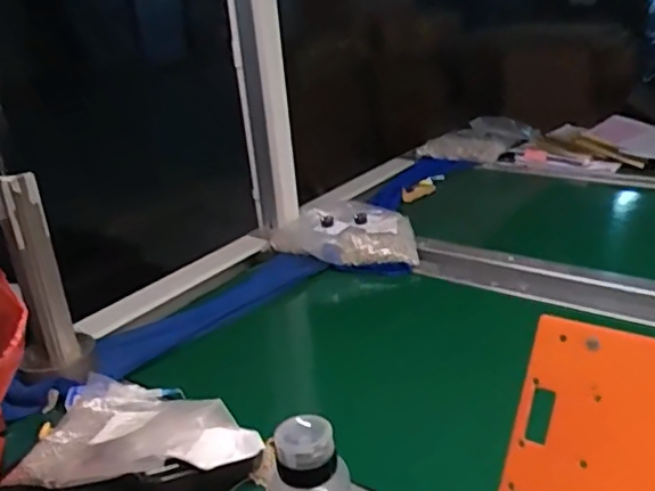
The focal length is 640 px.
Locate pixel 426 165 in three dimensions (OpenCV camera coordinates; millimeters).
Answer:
(217, -175, 1381)

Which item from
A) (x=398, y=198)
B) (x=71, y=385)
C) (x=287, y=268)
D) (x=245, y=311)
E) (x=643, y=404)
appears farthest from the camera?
(x=398, y=198)

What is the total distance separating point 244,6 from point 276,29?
0.062 meters

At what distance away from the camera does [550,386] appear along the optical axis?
1.190 feet

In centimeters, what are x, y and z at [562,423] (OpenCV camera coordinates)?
(13.2, 10.0, 35.5)

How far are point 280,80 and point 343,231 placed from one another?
0.307m

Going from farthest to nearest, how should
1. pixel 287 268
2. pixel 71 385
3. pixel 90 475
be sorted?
pixel 287 268 → pixel 71 385 → pixel 90 475

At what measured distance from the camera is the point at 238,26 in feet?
3.327

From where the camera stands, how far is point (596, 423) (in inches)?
13.65

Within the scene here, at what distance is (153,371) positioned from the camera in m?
0.767

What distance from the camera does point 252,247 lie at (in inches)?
42.26

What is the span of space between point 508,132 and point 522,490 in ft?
3.943

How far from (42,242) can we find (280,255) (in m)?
0.410

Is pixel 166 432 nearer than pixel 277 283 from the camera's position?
Yes

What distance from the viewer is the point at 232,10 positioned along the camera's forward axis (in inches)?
40.39

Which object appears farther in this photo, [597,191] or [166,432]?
[597,191]

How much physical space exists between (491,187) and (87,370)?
0.865 metres

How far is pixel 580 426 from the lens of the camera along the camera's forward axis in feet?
1.147

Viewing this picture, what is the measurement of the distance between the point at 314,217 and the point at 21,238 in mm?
486

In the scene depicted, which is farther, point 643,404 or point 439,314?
point 439,314

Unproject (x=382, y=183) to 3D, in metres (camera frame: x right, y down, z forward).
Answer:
(0.117, -0.132, 1.354)

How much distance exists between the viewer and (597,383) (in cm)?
35.0

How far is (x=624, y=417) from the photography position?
0.340 m
